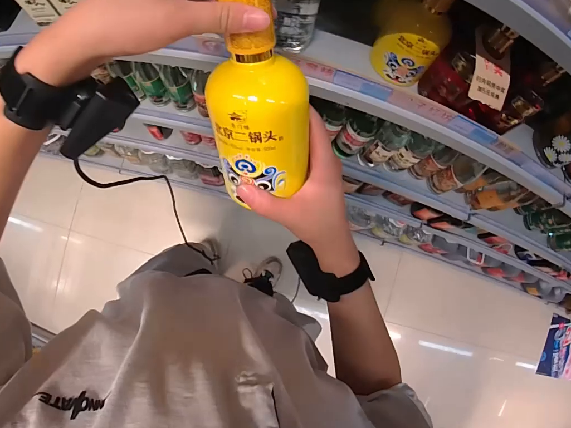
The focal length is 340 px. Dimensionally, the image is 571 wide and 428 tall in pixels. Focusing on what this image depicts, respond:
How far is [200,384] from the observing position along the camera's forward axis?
0.183m

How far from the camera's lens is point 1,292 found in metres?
0.197

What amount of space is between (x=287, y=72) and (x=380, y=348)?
1.032 feet

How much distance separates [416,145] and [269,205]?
472 millimetres

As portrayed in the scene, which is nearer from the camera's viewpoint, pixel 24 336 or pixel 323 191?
pixel 24 336

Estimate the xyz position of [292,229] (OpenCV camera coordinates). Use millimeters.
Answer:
(7, 14, 317)

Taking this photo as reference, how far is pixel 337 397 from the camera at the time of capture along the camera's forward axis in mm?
256

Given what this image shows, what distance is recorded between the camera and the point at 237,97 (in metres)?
0.252

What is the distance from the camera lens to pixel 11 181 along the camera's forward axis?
8.03 inches

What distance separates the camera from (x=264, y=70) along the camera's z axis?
24.5 cm

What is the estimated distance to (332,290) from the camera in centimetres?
36.5

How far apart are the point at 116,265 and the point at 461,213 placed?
4.780 feet

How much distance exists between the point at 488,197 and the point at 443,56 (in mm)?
483

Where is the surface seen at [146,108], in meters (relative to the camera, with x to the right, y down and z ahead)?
(-0.337, -0.277, 0.786)

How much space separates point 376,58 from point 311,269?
12.30 inches

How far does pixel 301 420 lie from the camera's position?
7.48 inches

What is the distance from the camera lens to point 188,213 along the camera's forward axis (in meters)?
1.435

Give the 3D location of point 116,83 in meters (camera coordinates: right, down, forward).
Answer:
(-0.110, -0.094, 0.203)

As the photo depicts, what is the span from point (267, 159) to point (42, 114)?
17.4 cm
